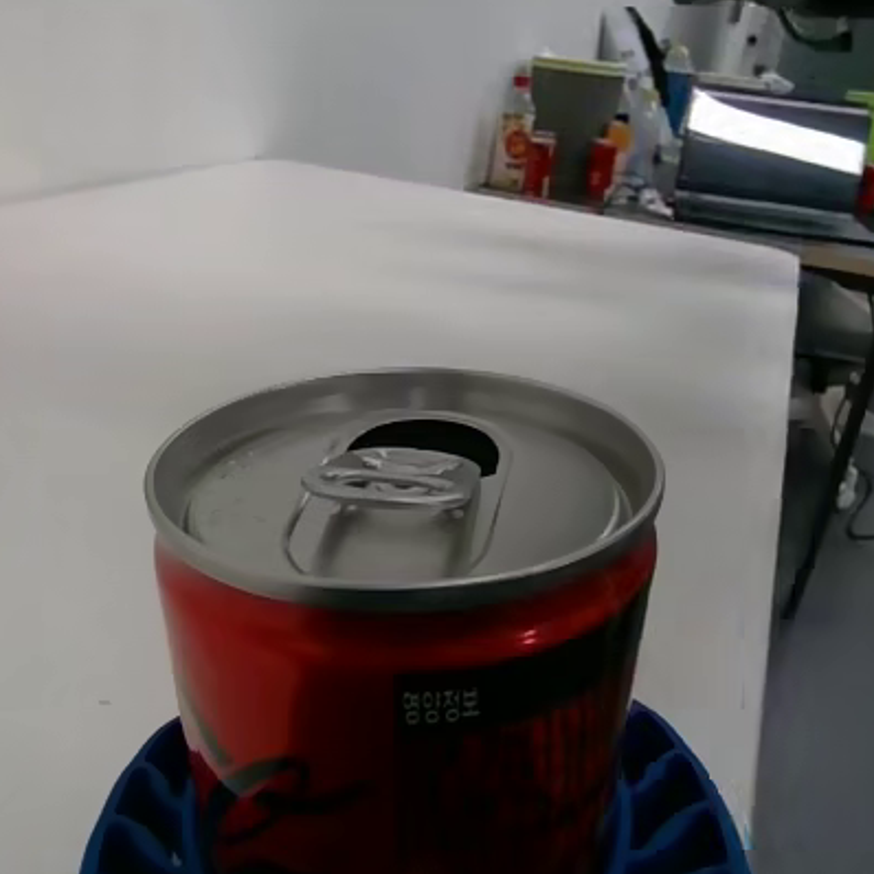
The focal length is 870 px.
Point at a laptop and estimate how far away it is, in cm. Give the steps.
Pixel: (756, 161)
Edges: (682, 151), (861, 176)
Apparent size = sqrt((861 - 682)**2 + (176 - 151)**2) = 181 px
True size ~ 34.9 cm
Distance = focal length * true size / apparent size = 870 * 34.9 / 181 = 167.8 cm
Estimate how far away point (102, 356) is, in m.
0.426
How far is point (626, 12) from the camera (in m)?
2.371
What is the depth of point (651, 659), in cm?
25.9
